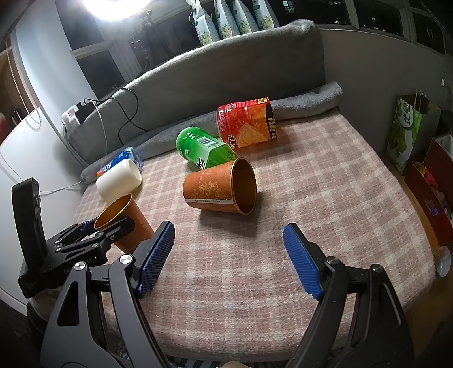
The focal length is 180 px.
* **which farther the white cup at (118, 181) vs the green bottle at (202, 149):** The white cup.
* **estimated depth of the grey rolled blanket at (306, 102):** 30.7 cm.
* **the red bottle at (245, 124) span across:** 9.4 cm.
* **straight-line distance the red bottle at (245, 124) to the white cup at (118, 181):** 28.2 cm.
